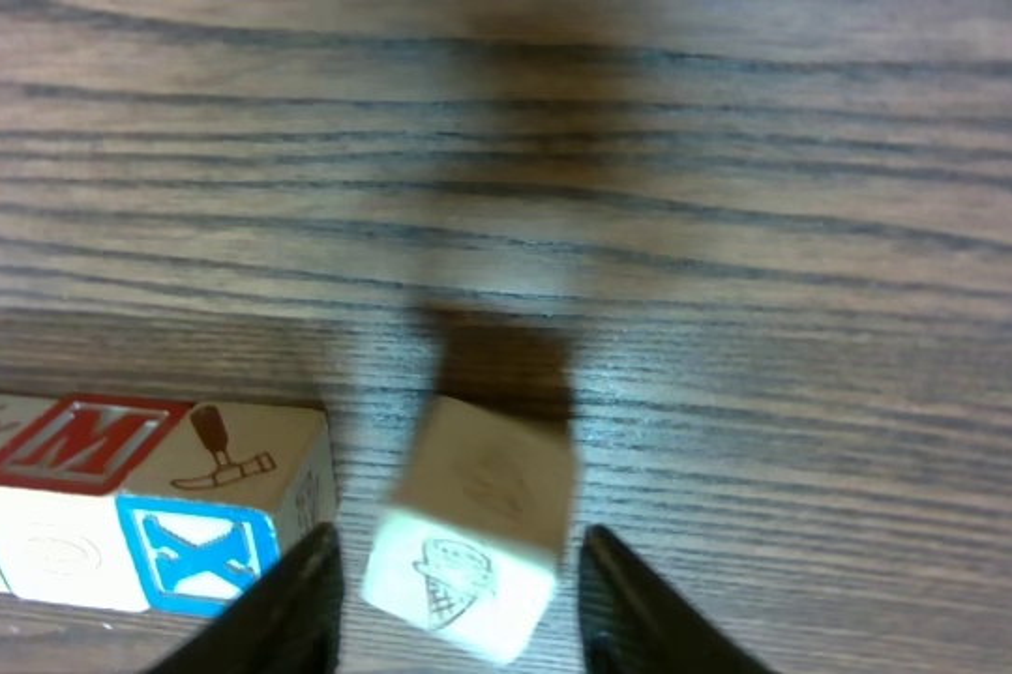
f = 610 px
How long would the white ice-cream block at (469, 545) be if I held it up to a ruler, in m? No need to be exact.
0.04 m
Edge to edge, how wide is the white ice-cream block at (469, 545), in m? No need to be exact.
0.03 m
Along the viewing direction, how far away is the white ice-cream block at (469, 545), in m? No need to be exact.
0.09 m
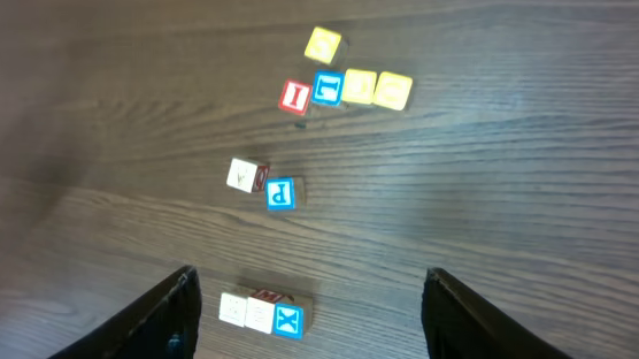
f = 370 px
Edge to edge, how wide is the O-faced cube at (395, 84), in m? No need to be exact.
0.03 m
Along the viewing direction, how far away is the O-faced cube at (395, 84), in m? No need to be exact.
0.34 m
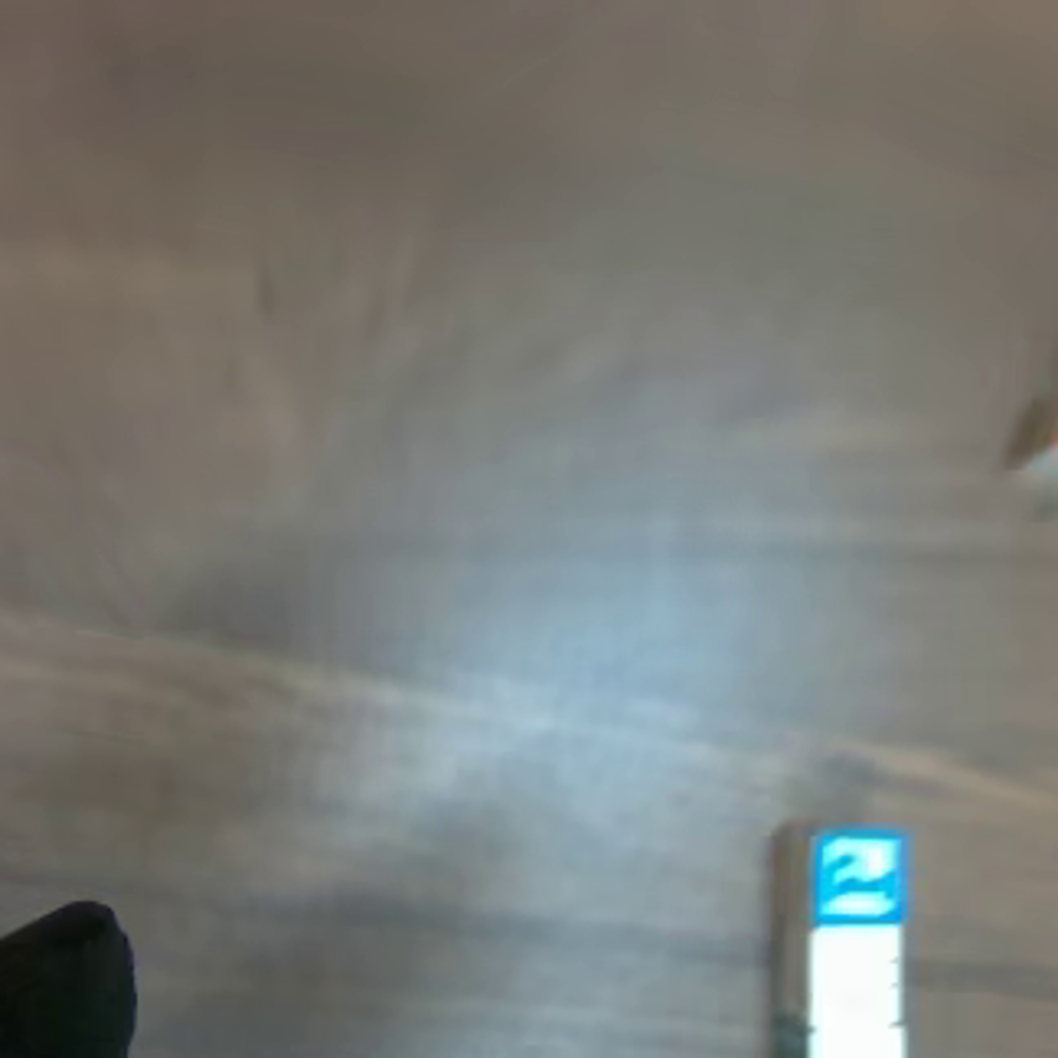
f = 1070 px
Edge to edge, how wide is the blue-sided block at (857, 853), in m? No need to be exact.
0.03 m
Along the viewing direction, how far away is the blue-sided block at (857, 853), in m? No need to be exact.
0.34 m
